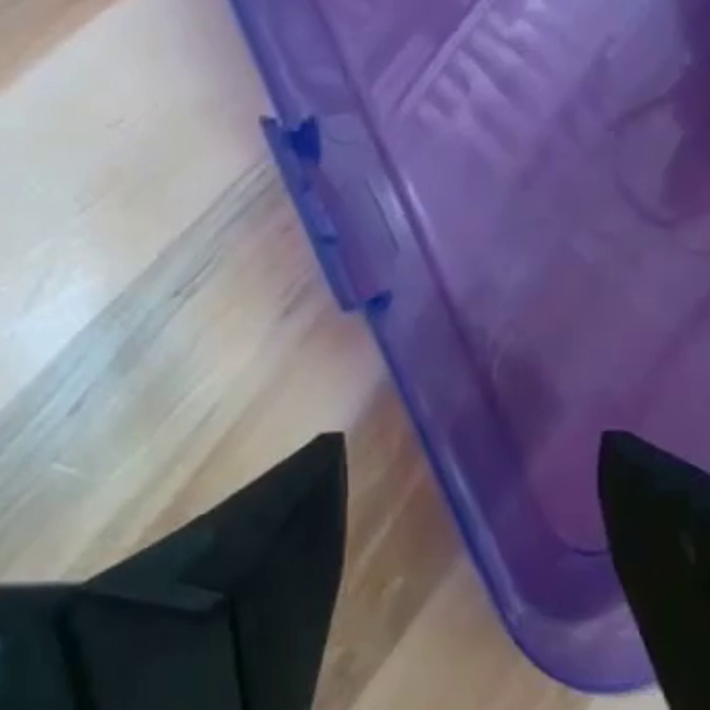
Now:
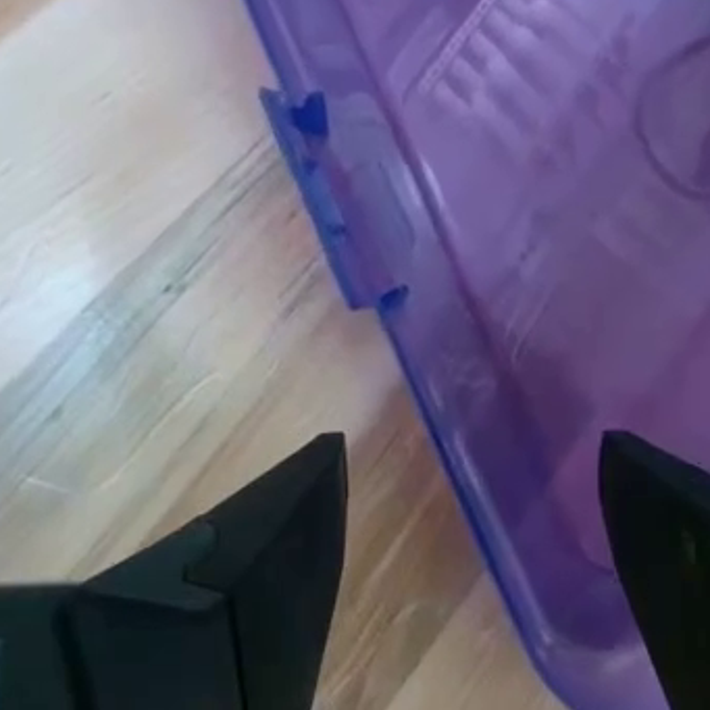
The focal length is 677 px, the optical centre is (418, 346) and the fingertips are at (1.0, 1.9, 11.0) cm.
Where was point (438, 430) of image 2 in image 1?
[423, 425]
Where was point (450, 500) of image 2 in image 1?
[433, 489]
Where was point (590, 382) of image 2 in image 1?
[564, 382]
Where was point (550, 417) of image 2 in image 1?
[526, 413]
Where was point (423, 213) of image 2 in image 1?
[407, 227]
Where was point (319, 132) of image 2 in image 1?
[313, 154]
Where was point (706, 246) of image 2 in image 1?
[673, 263]
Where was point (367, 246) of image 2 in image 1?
[356, 256]
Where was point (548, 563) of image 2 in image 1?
[521, 543]
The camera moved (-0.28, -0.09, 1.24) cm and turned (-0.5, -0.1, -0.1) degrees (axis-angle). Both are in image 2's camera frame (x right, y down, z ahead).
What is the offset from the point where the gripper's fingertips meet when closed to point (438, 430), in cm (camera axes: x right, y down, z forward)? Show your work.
Same point in image 1: (423, 425)
Lens distortion: small
Without the rotation = (423, 425) rotated by (0.5, 0.1, 0.1) degrees = (424, 419)
Parallax in x = 424 - 438 = -14 px
Pixels from centre = 424 - 418 = 6 px
Depth = (focal length * move right - pixels from centre * move ahead) / parallax = (677 * (-0.28) - 6 * 1.24) / (-14) = (-189.56 - 7.44) / (-14) = -197 / (-14) = 14.1 cm
Right of the camera = (x - centre x) * depth / focal length = (438 - 418) * 14.1 / 677 = 0.4 cm
Down from the camera = (y - centre y) * depth / focal length = (430 - 346) * 14.1 / 677 = 1.7 cm
From the fingertips = (right, down, depth) - fingertips = (0.4, 1.7, 14.1) - (1.0, 1.9, 11.0) = (-0.6, -0.2, 3.1) cm
If I closed now, would that point be between the fingertips? no
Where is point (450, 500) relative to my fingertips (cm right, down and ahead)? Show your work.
Same point in image 1: (433, 489)
Lens distortion: small
Without the rotation = (433, 489) rotated by (0.5, 0.1, 0.1) degrees = (434, 483)
Parallax in y = 483 - 500 = -17 px
Pixels from centre = 483 - 346 = 137 px
Depth = (focal length * move down - pixels from centre * move ahead) / parallax = (677 * (-0.09) - 137 * 1.24) / (-17) = (-60.93 - 169.88) / (-17) = -230.81 / (-17) = 13.6 cm
Right of the camera = (x - centre x) * depth / focal length = (450 - 418) * 13.6 / 677 = 0.6 cm
Down from the camera = (y - centre y) * depth / focal length = (500 - 346) * 13.6 / 677 = 3.1 cm
From the fingertips = (right, down, depth) - fingertips = (0.6, 3.1, 13.6) - (1.0, 1.9, 11.0) = (-0.4, 1.2, 2.6) cm
If I closed now, would that point be between the fingertips? no
